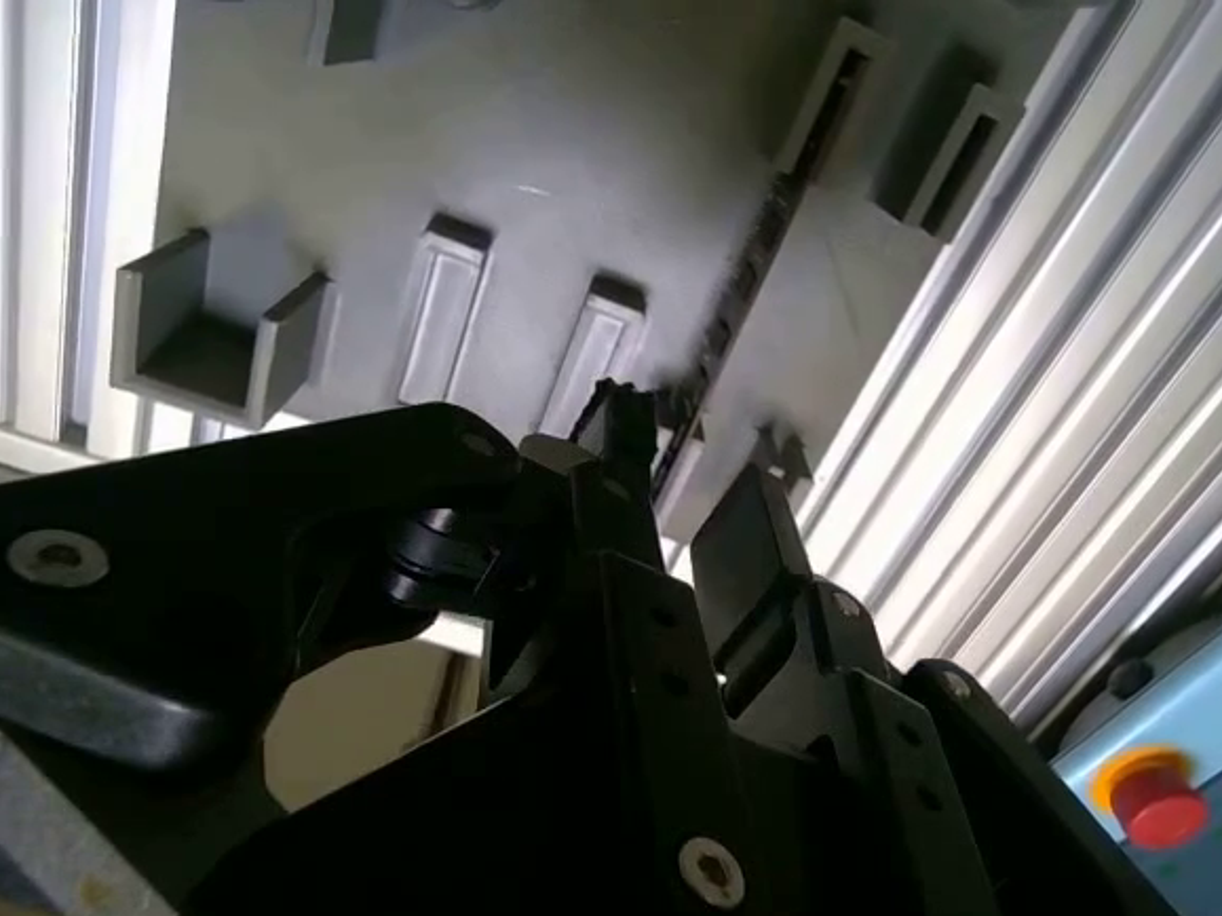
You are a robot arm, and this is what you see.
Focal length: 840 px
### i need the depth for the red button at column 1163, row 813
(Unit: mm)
Approximately 288 mm.

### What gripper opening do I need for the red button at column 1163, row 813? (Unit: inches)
That'd be about 1.0 in.

